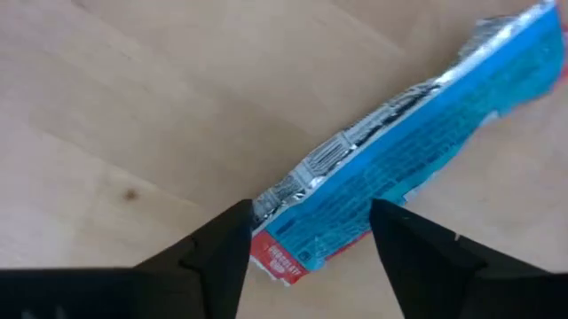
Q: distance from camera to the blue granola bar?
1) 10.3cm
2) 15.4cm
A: 1
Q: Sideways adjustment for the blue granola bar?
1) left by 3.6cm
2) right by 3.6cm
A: 2
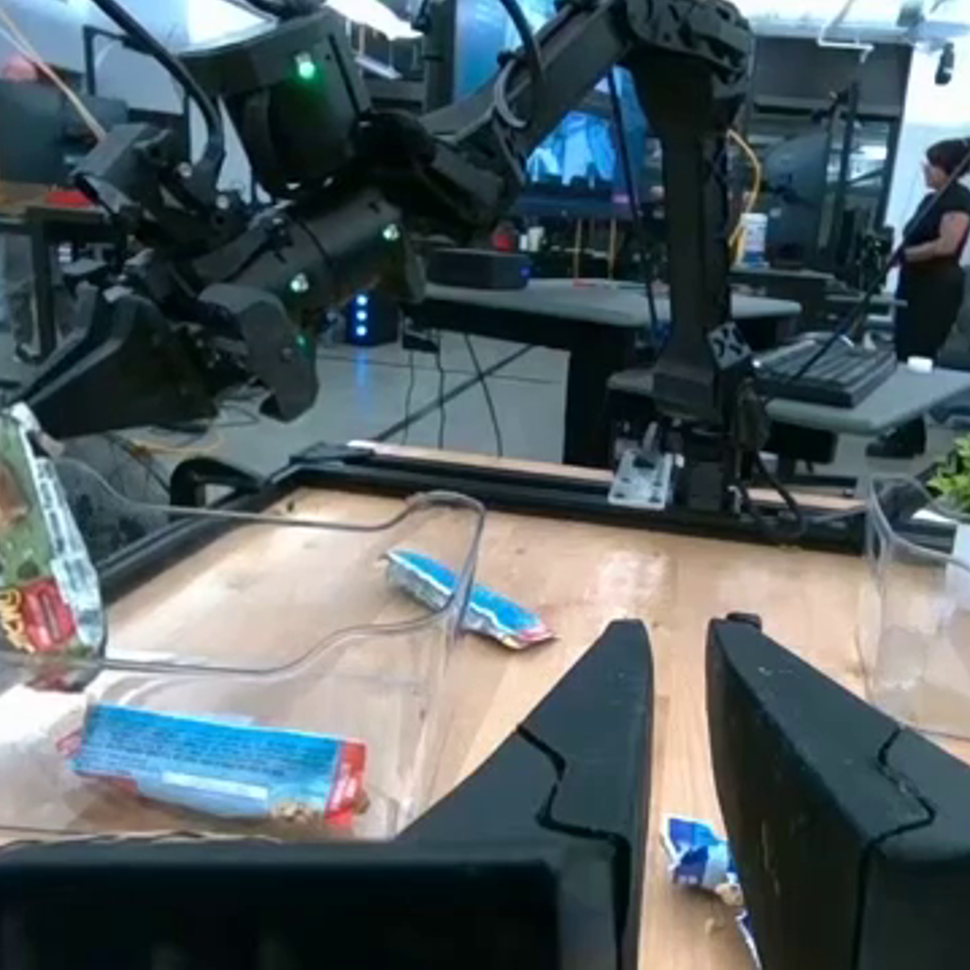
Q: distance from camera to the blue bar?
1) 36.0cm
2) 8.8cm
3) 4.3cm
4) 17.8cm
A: 1
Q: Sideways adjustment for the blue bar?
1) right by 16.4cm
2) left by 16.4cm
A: 2
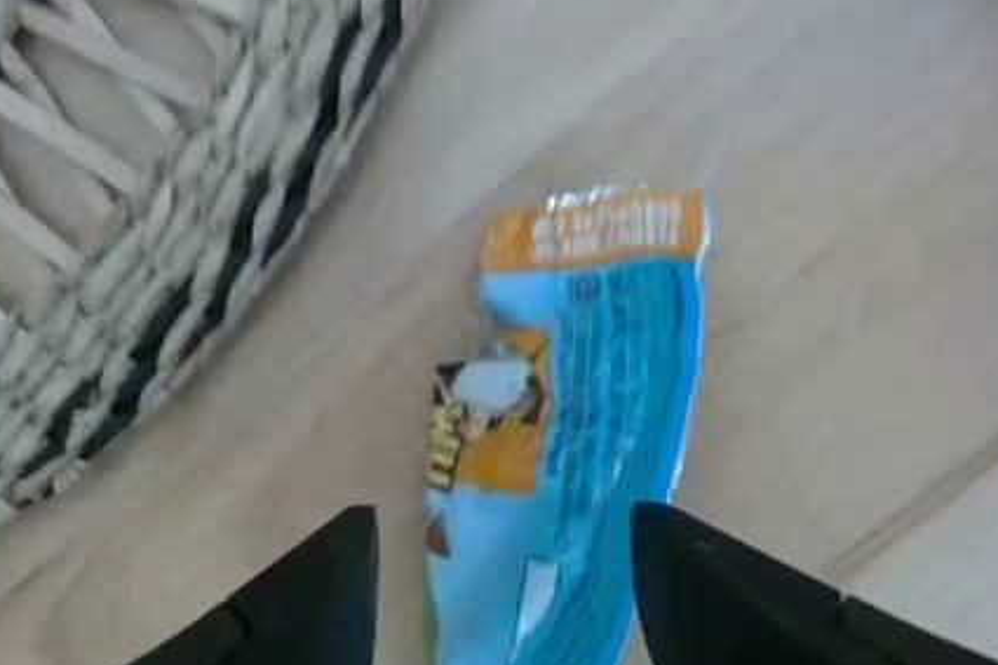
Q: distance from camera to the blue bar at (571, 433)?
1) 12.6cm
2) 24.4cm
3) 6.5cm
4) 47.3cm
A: 1
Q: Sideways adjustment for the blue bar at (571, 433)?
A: Right by 1.3cm.
